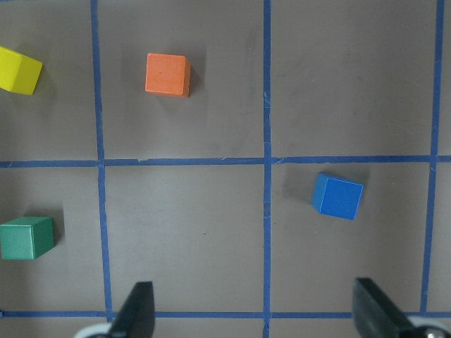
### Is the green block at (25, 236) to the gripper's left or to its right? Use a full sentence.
To grasp the green block at (25, 236), the jaws have to slide left.

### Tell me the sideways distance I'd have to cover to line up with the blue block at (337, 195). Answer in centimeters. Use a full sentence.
Lining my fingers up with the blue block at (337, 195) takes a sideways move of 13.1 centimeters to the right.

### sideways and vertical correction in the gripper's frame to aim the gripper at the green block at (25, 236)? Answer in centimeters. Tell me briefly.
You'd move 28.9 centimeters to the left and 6.6 centimeters down.

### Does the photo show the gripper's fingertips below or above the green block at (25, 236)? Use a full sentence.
In the photo, the gripper's fingertips are below the green block at (25, 236).

